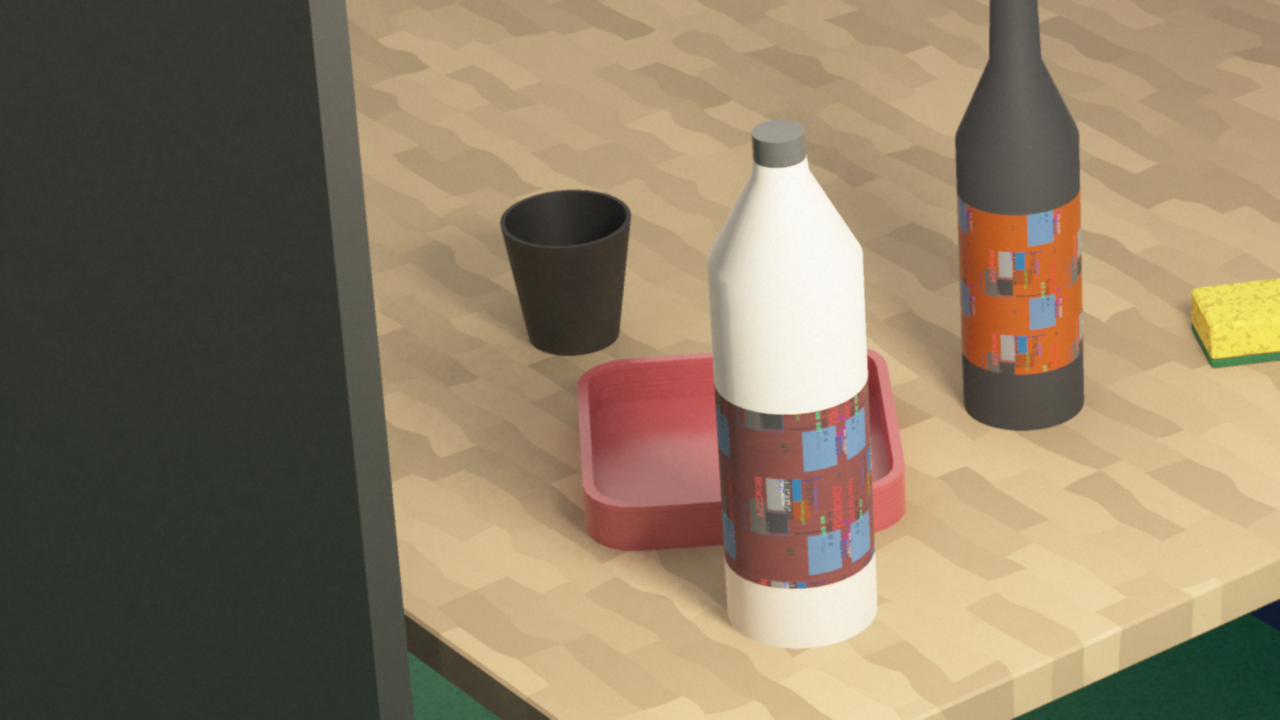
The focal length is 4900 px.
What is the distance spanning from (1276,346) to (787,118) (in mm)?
502

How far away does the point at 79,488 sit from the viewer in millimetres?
2747

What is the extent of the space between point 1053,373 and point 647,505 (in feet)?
0.928

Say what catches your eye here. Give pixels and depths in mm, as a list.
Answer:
- bottle (792, 405): 2766 mm

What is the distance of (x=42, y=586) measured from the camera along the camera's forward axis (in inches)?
111.72

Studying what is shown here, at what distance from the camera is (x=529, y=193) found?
3.395m

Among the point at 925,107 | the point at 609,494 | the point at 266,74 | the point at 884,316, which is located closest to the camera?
the point at 266,74

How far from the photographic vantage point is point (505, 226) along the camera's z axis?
316.5cm

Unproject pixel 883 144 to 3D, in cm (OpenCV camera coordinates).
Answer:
(17.0, -15.1, 343.1)

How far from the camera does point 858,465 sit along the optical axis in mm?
2806

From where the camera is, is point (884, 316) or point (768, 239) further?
point (884, 316)

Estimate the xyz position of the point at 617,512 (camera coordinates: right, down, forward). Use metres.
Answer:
(-0.014, 0.092, 2.942)

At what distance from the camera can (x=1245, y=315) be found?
3107 mm

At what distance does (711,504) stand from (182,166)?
548 millimetres

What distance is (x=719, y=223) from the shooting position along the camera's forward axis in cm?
333.6

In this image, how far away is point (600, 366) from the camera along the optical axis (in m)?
3.099

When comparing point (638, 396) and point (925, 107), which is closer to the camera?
point (638, 396)

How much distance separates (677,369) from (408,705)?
0.620 m
